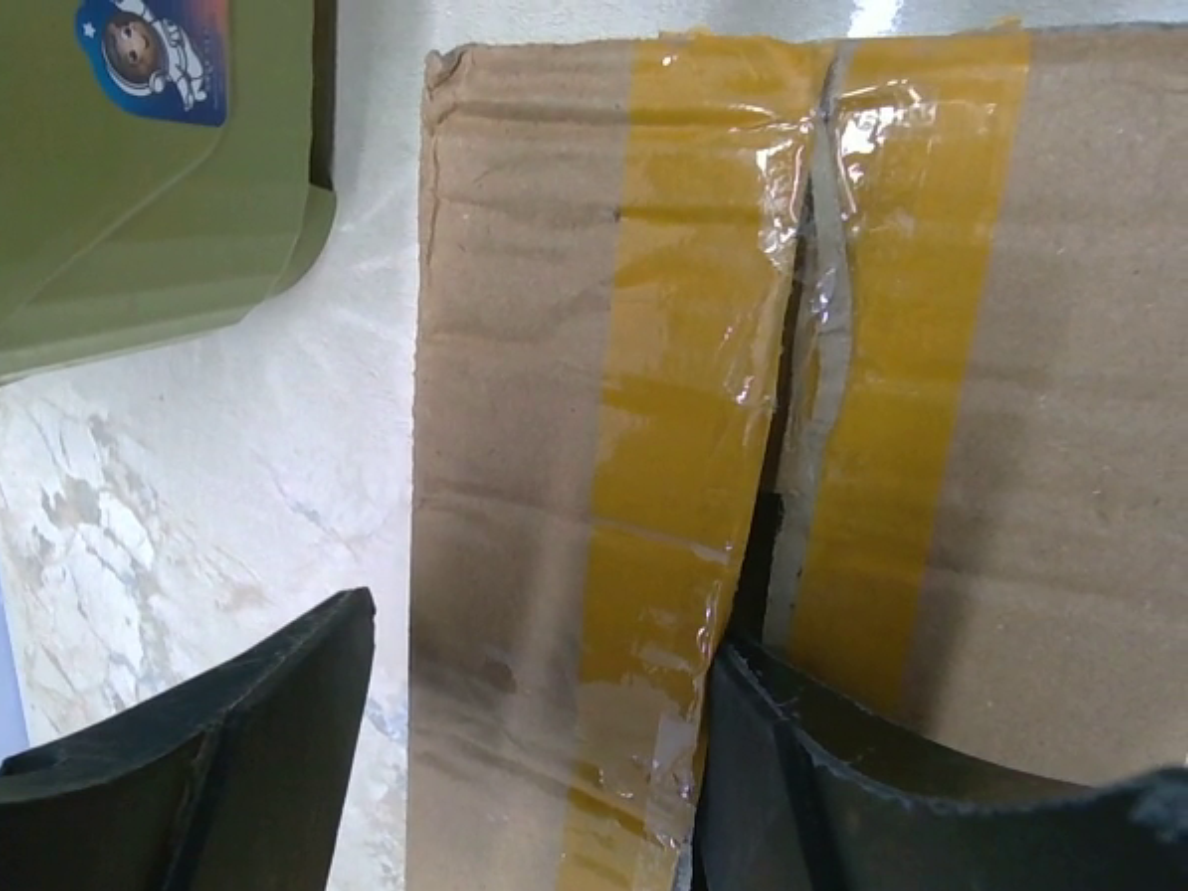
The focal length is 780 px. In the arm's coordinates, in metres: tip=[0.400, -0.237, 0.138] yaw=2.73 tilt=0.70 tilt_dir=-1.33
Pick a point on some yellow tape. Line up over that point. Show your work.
Yellow tape: at (721, 108)
Where the gripper would land: (521, 611)
Gap right in the image ≈ 0.034 m
Gap up in the image ≈ 0.086 m
Image right, in the arm's axes = (cos(yaw), sin(yaw)) = (cos(2.73), sin(2.73)) = (-0.916, 0.400)
Image up, in the arm's axes = (-sin(yaw), cos(yaw)) = (-0.400, -0.916)
Move = gap right * image right + gap up * image up = 0.034 * (-0.916, 0.400) + 0.086 * (-0.400, -0.916) = (-0.066, -0.065) m
Target = tip + move = (0.400, -0.237) + (-0.066, -0.065) = (0.334, -0.302) m
Distance to move = sqrt((-0.066)^2 + (-0.065)^2) = 0.093 m
Lined up before the move (within 0.02 m)? 0.093 >= 0.02, so no
